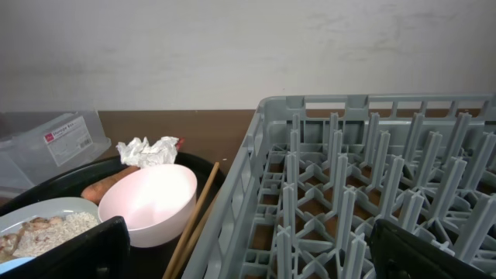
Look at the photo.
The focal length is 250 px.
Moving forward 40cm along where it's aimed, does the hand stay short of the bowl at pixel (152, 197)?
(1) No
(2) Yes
1
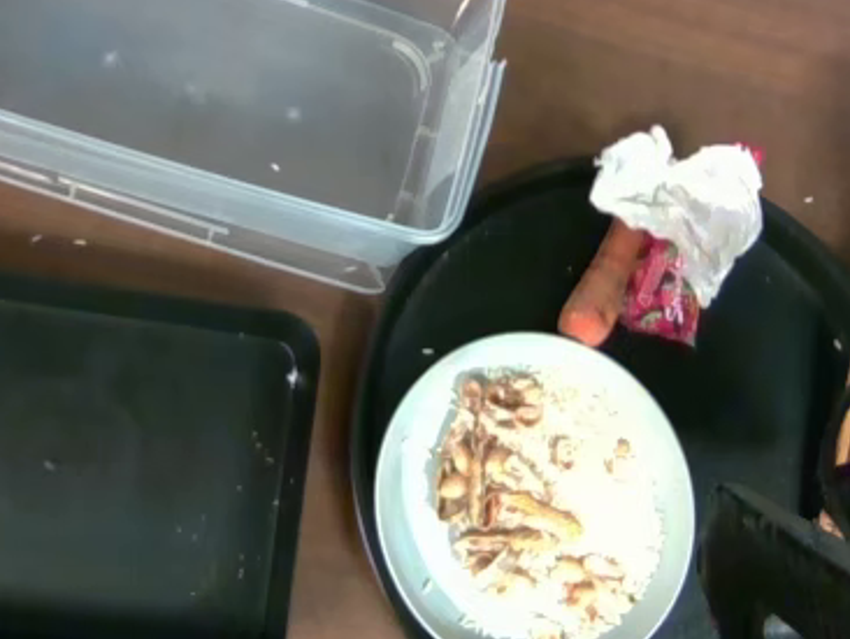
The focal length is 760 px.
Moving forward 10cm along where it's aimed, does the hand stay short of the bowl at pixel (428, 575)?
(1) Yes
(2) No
1
